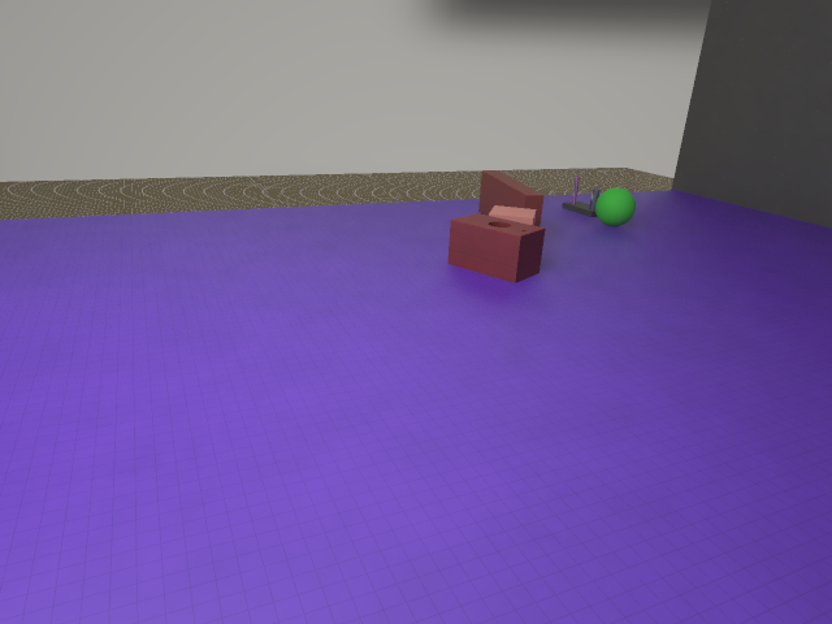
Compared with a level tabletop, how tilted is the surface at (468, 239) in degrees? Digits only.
90

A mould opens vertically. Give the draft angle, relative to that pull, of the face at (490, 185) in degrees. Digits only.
1

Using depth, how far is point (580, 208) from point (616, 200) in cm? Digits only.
12.7

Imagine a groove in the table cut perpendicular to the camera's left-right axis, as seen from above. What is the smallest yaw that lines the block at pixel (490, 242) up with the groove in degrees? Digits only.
51

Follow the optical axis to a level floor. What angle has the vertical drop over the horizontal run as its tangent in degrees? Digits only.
22

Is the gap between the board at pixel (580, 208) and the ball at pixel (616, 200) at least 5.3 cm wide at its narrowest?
no

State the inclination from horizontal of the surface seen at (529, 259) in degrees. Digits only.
90

